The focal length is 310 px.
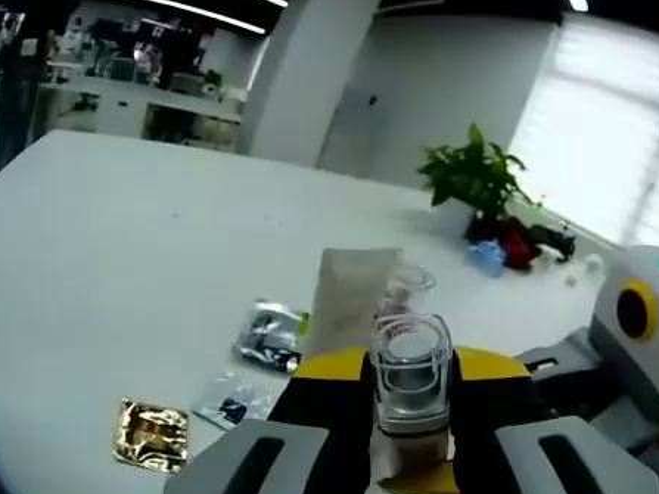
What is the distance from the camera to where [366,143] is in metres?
3.107

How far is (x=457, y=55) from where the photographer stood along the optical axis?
2.285 m

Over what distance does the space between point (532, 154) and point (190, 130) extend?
325.3 centimetres

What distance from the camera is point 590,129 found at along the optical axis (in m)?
1.502

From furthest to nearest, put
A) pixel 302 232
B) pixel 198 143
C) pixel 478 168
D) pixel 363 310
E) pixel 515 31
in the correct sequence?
pixel 198 143, pixel 515 31, pixel 478 168, pixel 302 232, pixel 363 310

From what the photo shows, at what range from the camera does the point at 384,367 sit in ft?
0.321

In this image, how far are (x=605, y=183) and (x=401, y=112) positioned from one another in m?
1.966

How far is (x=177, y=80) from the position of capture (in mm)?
2788

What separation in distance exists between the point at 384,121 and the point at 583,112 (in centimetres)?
190.7

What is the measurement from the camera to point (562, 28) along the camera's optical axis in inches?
59.78

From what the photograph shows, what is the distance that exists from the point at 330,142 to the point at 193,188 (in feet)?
9.984

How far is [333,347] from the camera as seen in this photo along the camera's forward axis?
0.632 ft

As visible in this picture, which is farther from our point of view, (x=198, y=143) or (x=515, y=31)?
(x=198, y=143)

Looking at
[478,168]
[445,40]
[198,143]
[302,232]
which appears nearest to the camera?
[302,232]

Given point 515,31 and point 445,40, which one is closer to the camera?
point 515,31

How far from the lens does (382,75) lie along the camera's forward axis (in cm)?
296.5

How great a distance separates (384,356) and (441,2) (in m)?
3.456

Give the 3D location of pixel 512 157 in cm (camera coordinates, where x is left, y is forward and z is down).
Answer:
(-63.5, 93.1, -31.4)

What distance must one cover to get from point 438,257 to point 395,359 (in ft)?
2.363

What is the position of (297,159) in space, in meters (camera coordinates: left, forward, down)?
(0.331, 2.935, -0.823)

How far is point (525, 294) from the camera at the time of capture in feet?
2.267

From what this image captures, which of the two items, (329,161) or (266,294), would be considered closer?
(266,294)

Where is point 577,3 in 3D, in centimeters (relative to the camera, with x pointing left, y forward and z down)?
(-163.1, 114.9, -172.0)
